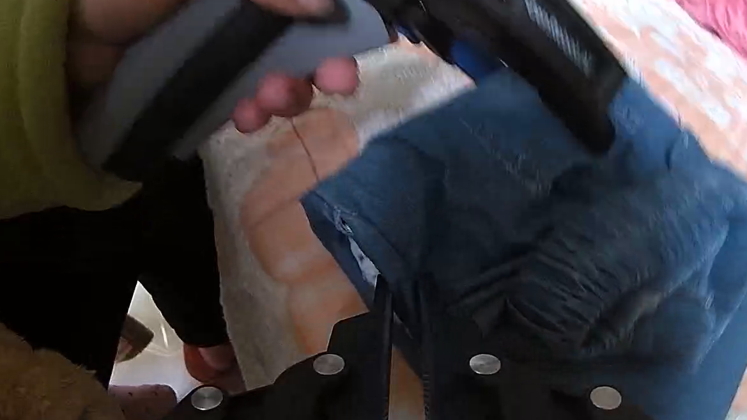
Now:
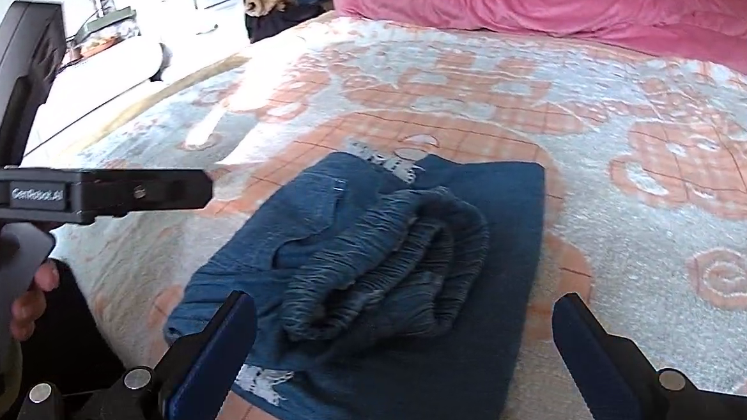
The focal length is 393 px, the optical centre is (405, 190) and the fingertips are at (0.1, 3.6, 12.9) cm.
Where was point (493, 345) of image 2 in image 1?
[711, 403]
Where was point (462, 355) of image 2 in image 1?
[687, 403]
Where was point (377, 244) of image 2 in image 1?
[702, 241]
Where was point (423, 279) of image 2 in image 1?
[705, 300]
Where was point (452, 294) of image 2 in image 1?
[717, 329]
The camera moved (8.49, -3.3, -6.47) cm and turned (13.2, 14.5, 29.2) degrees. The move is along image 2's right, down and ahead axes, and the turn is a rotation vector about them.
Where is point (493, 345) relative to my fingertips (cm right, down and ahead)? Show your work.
Same point in image 1: (711, 403)
Lens distortion: too large to triangulate
Estimated depth ~ 19.0 cm
Right of the camera ~ 4.6 cm
Down from the camera ~ 8.1 cm
From the fingertips = (right, down, depth) - fingertips = (4.6, 8.1, 19.0) - (0.1, 3.6, 12.9) = (4.5, 4.5, 6.1) cm
Would closing now pinch that exact spot? no
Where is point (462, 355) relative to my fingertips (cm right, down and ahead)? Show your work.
Same point in image 1: (687, 403)
Lens distortion: too large to triangulate
Estimated depth ~ 18.8 cm
Right of the camera ~ 3.0 cm
Down from the camera ~ 8.5 cm
From the fingertips = (right, down, depth) - fingertips = (3.0, 8.5, 18.8) - (0.1, 3.6, 12.9) = (2.9, 4.9, 5.9) cm
Would closing now pinch that exact spot? no
